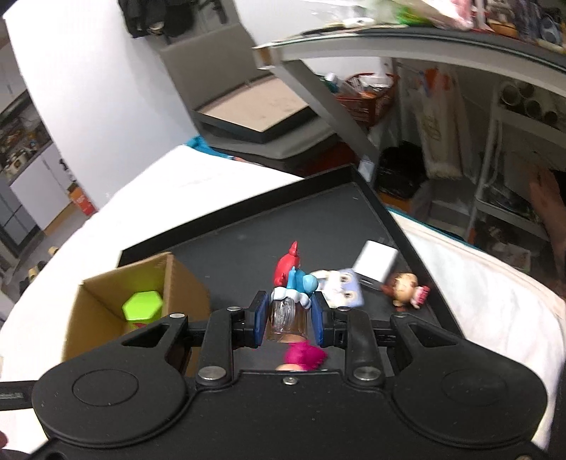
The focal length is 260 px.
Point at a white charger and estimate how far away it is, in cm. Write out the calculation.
Position in the image: (376, 263)
Edges: (364, 285), (383, 244)
Apparent span = sqrt((383 - 364)^2 + (285 - 244)^2) = 45 px
Physical span ≈ 5.1 cm
Depth = focal length * physical span / apparent span = 260 * 5.1 / 45 = 29.5 cm
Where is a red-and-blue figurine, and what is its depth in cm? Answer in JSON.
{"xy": [290, 274], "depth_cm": 14.1}
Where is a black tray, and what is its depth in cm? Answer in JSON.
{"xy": [248, 248], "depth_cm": 36.7}
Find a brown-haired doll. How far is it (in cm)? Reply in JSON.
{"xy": [404, 287], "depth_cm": 24.1}
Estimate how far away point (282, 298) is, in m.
0.128
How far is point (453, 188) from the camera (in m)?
0.778
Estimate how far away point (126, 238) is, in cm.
49.5
